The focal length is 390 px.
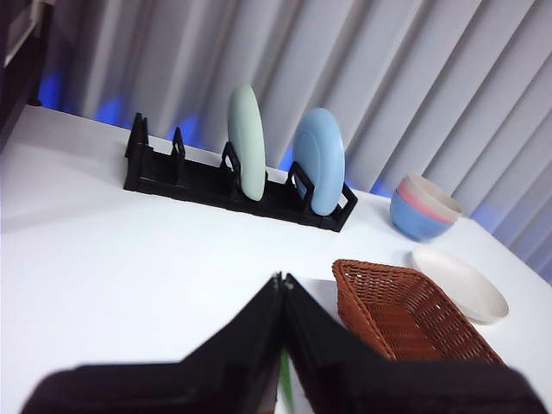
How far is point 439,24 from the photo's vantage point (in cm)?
84.0

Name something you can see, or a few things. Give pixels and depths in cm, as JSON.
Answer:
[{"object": "basket", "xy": [404, 315], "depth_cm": 57.4}]

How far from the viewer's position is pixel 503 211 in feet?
4.07

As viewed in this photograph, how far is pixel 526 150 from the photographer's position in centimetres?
112.3

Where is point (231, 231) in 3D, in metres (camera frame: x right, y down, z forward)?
(-0.079, 0.037, 0.609)

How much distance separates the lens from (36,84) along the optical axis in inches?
26.88

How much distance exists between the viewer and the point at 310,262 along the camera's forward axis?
630 mm

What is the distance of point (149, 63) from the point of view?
0.71 m

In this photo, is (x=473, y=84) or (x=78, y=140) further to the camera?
(x=473, y=84)

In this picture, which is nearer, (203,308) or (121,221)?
(203,308)

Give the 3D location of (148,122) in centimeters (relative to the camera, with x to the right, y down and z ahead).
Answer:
(-26.0, -16.5, 76.5)

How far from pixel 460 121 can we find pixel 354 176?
310 mm

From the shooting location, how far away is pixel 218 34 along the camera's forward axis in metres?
0.74

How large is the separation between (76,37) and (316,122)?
1.433 feet

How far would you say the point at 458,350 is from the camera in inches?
19.99

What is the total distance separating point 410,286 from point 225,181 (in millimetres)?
352

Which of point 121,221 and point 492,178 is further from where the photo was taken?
point 492,178

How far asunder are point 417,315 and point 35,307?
0.48 m
